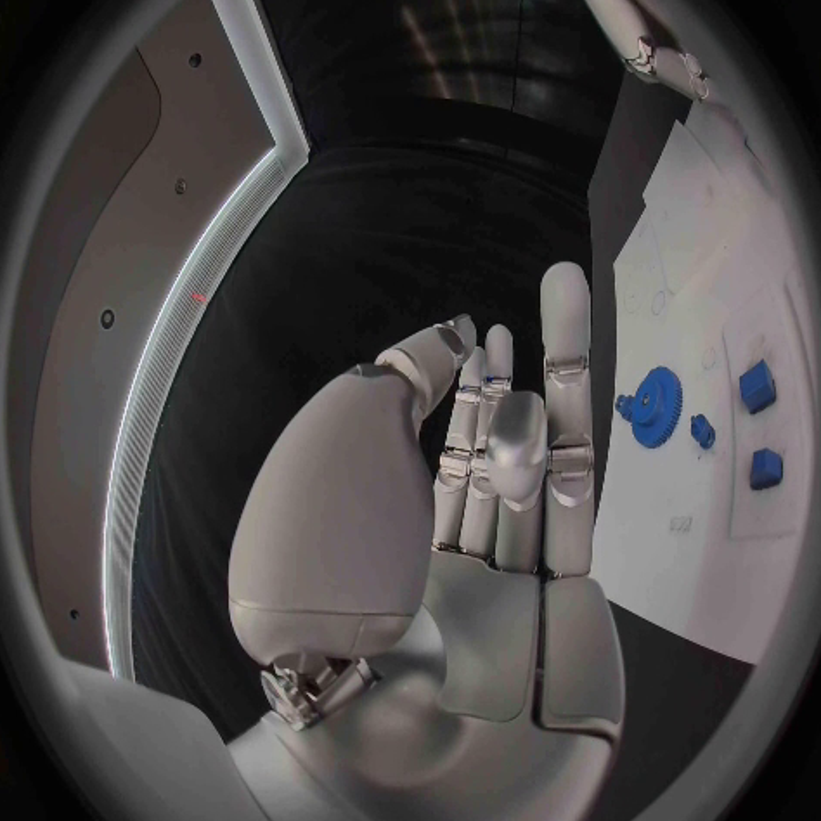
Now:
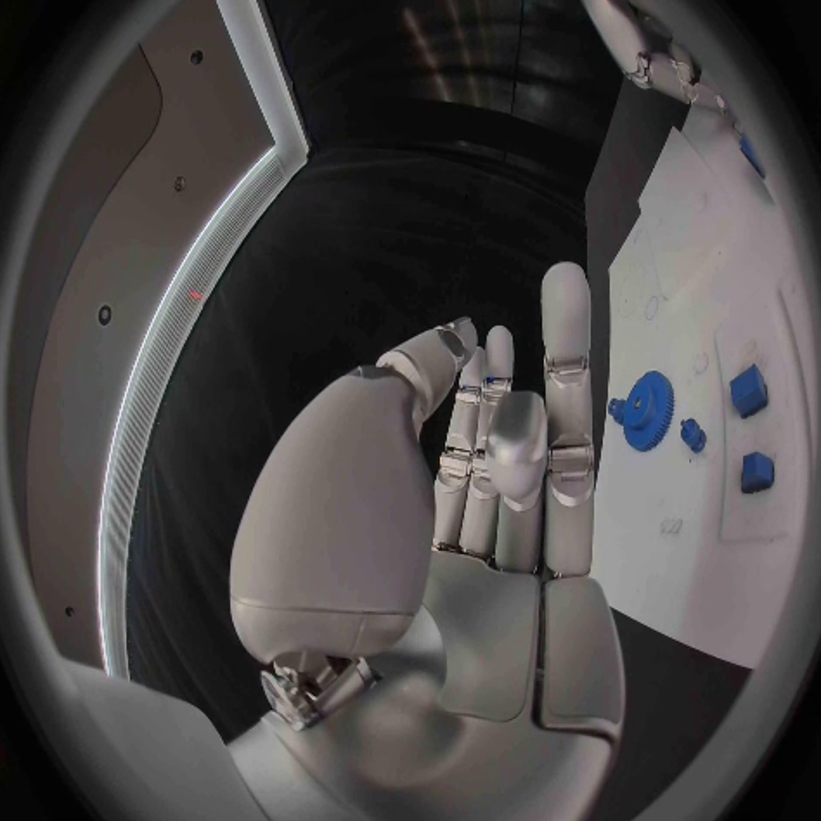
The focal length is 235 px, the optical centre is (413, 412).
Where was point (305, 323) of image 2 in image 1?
[307, 323]
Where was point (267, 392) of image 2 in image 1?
[269, 393]
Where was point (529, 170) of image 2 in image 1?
[530, 168]
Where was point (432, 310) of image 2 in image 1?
[434, 311]
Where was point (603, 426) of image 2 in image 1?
[610, 423]
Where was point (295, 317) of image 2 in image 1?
[297, 318]
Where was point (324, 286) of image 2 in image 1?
[326, 286]
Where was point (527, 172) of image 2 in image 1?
[528, 170]
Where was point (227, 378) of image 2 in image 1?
[229, 379]
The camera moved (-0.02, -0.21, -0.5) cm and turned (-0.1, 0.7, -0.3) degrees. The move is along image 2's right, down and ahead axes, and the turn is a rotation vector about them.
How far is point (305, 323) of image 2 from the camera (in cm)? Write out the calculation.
Same point in image 1: (307, 323)
Lens distortion: too large to triangulate
Estimated depth ≈ 72.0 cm
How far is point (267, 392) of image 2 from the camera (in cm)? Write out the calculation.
Same point in image 1: (269, 393)
Lens distortion: too large to triangulate
Estimated depth ≈ 68.2 cm
